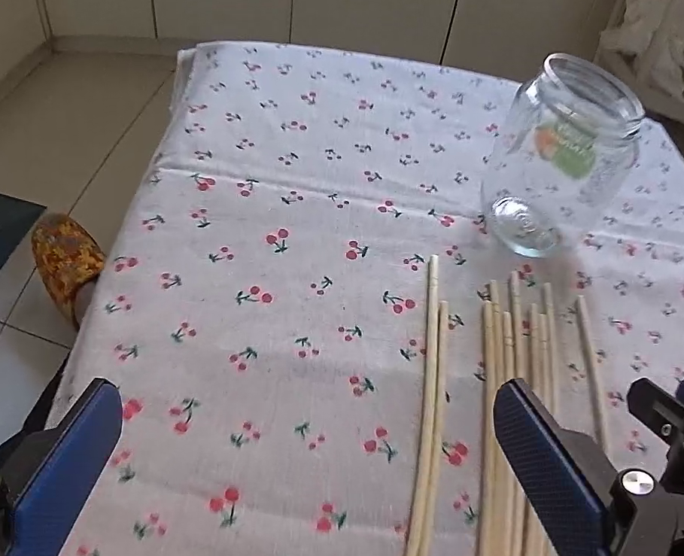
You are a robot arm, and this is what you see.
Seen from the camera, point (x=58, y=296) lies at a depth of 61 cm.
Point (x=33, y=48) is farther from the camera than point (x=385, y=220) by 70 cm.
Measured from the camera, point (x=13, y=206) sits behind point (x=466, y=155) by 38 cm.
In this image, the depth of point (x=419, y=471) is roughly 21 cm.
